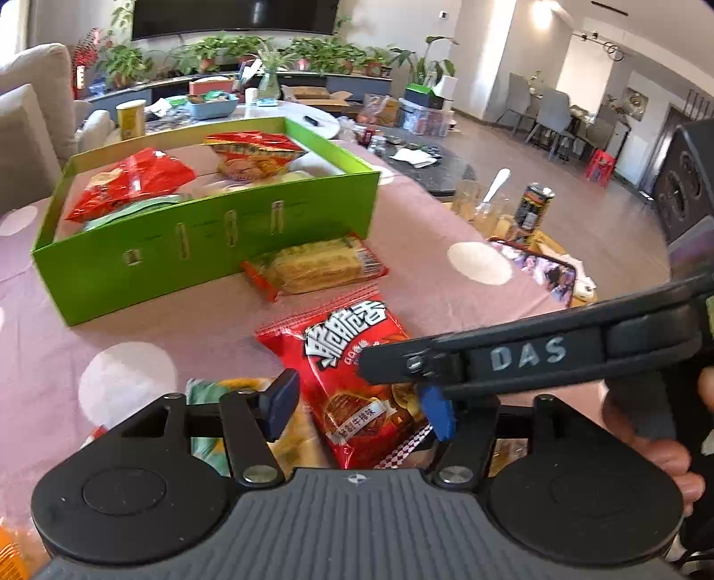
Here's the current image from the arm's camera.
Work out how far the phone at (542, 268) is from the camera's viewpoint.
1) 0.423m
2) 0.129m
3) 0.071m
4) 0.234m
1)
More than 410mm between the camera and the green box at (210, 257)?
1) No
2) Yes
1)
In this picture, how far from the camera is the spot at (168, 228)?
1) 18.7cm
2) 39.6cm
1)
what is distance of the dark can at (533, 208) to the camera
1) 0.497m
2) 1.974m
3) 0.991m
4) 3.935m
1)
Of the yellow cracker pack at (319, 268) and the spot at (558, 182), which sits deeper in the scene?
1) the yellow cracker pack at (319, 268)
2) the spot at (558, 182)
2)
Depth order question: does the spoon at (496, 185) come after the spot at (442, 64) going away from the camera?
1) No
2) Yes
1)
